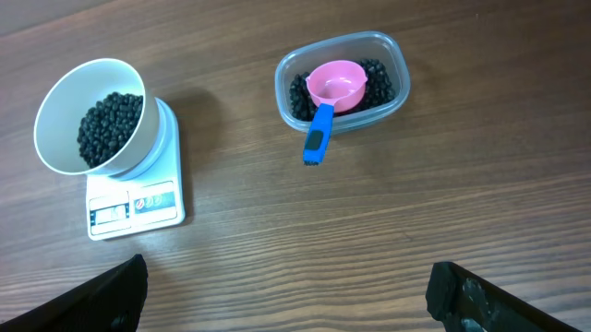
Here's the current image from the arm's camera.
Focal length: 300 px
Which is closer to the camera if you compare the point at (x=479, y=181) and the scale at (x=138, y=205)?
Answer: The point at (x=479, y=181).
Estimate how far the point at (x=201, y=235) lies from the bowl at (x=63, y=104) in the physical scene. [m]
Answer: 0.277 m.
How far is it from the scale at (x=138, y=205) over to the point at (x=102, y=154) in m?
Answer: 0.087 m.
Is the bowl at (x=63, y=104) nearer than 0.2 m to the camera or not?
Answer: No.
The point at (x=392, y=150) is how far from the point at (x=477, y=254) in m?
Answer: 0.160 m.
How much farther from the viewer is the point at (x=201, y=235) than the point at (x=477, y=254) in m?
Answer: 0.072 m.
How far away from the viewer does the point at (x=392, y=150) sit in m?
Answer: 0.404 m.
